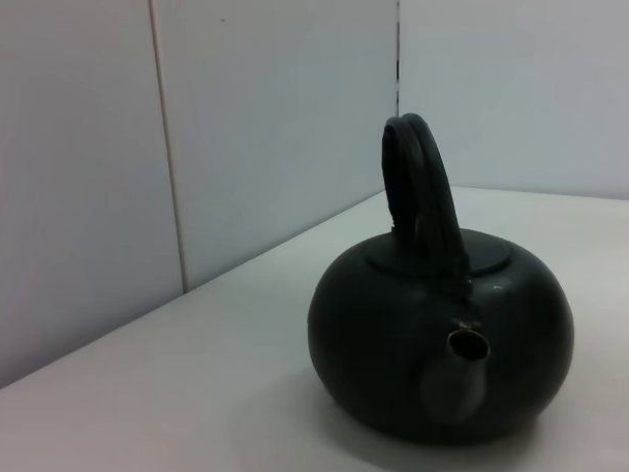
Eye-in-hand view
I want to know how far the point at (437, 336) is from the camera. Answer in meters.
Somewhere near 0.268 m.

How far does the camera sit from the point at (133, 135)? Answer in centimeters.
Its depth is about 44.7 cm.

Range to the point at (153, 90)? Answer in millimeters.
Somewhere near 456 mm.

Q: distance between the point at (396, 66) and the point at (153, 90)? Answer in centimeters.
I get 38.9 cm.

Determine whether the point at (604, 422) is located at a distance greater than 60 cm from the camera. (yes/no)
no

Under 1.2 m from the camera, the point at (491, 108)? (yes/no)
yes

